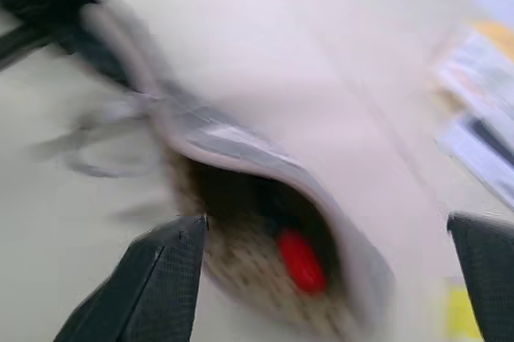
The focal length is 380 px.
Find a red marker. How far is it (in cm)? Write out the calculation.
Pixel: (301, 262)
Endpoints: (276, 244), (300, 233)
Span in the image = √((300 − 276)² + (244 − 233)²) = 26 px
Physical span ≈ 1.5 cm
Depth = focal length × physical span / span in the image = 380 × 1.5 / 26 = 21.9 cm
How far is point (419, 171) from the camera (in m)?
0.33
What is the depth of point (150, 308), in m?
0.07
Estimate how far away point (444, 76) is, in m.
0.40
